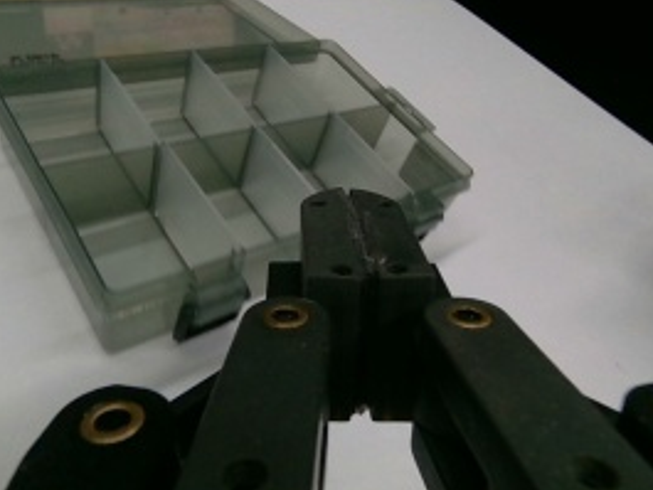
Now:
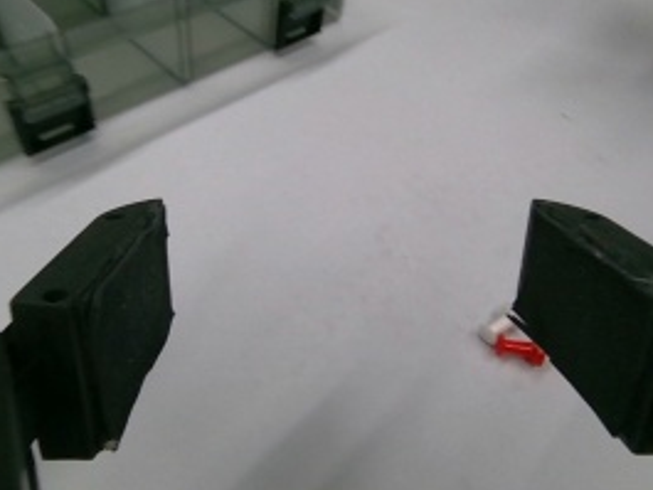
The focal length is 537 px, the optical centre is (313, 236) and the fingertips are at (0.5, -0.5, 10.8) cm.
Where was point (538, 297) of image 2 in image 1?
out of view
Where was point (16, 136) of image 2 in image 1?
[172, 328]
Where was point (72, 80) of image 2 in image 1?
[240, 291]
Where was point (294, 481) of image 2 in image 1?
out of view
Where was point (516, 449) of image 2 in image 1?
out of view
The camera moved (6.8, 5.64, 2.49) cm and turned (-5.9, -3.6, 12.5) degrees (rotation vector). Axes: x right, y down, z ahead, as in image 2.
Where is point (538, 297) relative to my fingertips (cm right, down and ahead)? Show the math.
In image 1: out of view, so can't triangulate
Estimated depth ≈ 9.9 cm
Right of the camera = (x - centre x) × depth / focal length = (538 - 313) × 9.9 / 537 = 4.1 cm
Down from the camera = (y - centre y) × depth / focal length = (297 - 236) × 9.9 / 537 = 1.1 cm
From the fingertips = (right, down, depth) - fingertips = (4.1, 1.1, 9.9) - (0.5, -0.5, 10.8) = (3.6, 1.6, -0.9) cm
Between the fingers? maybe
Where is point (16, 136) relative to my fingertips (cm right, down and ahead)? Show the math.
In image 1: (172, 328)
Lens distortion: small
Corrected for the turn = (172, 328) rotated by (5.9, 3.6, -12.5) degrees = (226, 295)
Shift in x = 226 - 16 = 210 px
Pixels from centre = 226 - 313 = -87 px
Depth = (focal length × move right - pixels from centre × move ahead) / shift = (537 × 6.8 - (-87) × 2.49) / 210 = (3651.6 - (-216.63)) / 210 = 3868.23 / 210 = 18.4 cm
Right of the camera = (x - centre x) × depth / focal length = (16 - 313) × 18.4 / 537 = -10.2 cm
Down from the camera = (y - centre y) × depth / focal length = (136 - 236) × 18.4 / 537 = -3.4 cm
From the fingertips = (right, down, depth) - fingertips = (-10.2, -3.4, 18.4) - (0.5, -0.5, 10.8) = (-10.7, -2.9, 7.6) cm
Between the fingers? no
